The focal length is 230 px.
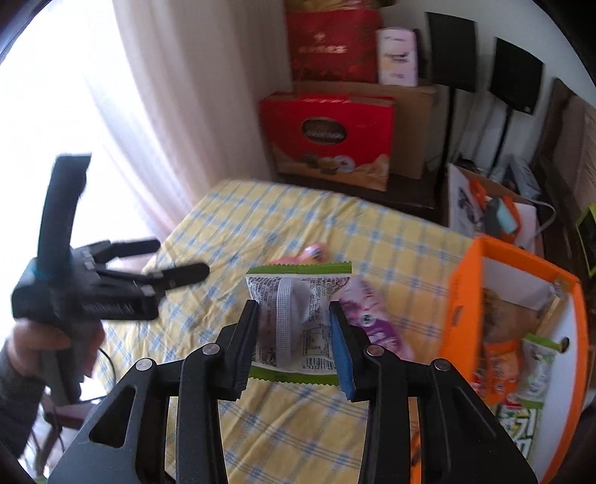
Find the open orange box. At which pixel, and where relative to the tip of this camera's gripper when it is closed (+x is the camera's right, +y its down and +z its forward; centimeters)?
(462, 298), offset (14.4, 0.6, 2.3)

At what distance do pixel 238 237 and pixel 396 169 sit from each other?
1.642ft

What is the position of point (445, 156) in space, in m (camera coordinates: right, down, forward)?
(0.531, -0.315, 0.617)

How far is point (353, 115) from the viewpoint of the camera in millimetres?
423

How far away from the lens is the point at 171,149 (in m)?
0.30

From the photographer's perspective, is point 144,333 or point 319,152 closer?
point 144,333

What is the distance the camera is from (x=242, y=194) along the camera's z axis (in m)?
0.35

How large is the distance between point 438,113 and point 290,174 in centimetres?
59.1

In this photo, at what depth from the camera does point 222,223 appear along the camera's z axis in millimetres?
316

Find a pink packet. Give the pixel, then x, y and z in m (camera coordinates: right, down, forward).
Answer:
(313, 253), at (0.023, 0.007, 0.245)

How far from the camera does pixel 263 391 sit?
174 mm

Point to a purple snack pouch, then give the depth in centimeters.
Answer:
(368,317), 18.2 centimeters

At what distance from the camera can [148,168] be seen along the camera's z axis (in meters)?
0.33

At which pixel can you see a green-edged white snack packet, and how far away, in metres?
(294, 317), 0.111 metres

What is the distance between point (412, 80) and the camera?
1.275 feet

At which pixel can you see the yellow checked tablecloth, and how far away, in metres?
[298,231], 0.280 metres

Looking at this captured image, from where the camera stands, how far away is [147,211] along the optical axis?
0.42 m

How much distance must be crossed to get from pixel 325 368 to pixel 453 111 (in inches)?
30.33

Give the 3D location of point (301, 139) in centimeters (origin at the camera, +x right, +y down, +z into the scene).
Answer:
(2.3, -27.3, 53.3)

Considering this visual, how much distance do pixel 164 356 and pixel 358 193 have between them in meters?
0.55

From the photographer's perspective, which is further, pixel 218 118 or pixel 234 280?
pixel 218 118

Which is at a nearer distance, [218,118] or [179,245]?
[179,245]
